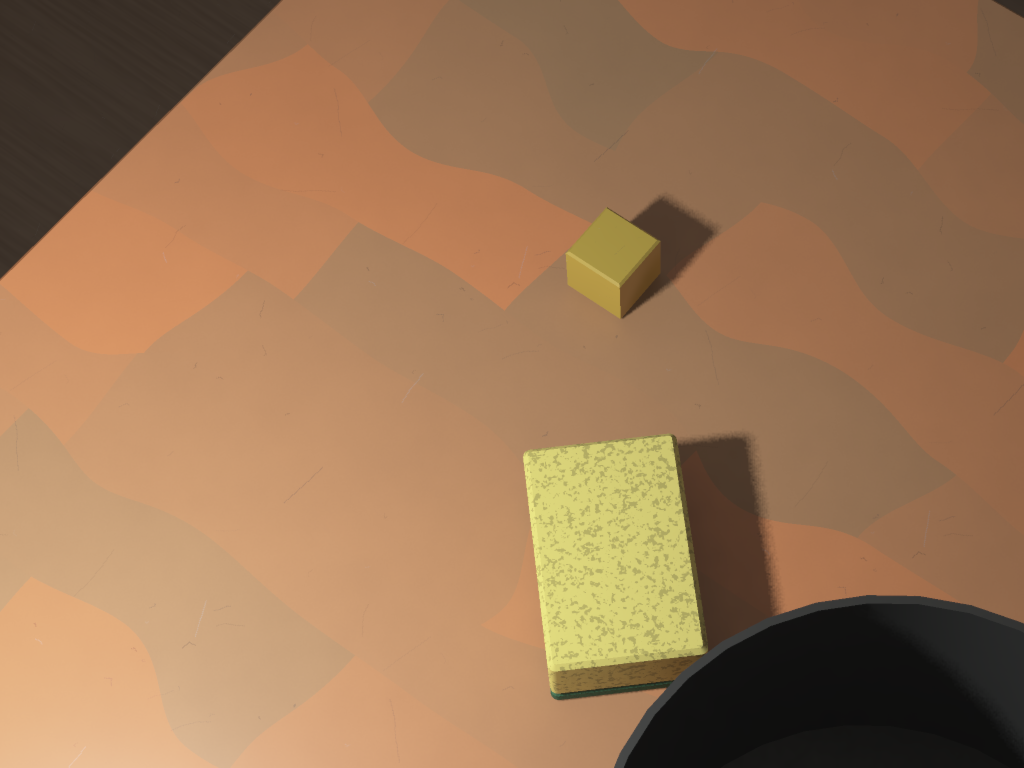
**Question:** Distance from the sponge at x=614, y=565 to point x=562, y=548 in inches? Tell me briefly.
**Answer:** 0.8 inches

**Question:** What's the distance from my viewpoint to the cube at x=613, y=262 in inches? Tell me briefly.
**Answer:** Close to 38.4 inches.

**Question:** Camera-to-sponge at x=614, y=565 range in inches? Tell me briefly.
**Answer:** Somewhere near 35.7 inches.

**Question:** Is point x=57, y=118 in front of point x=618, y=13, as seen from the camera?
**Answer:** No

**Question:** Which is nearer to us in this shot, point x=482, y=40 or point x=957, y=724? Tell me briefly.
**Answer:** It's point x=957, y=724.

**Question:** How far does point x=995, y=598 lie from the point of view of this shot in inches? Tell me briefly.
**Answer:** I'd estimate 36.5 inches.

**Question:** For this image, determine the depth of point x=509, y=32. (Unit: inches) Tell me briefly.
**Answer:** Looks like 41.9 inches.

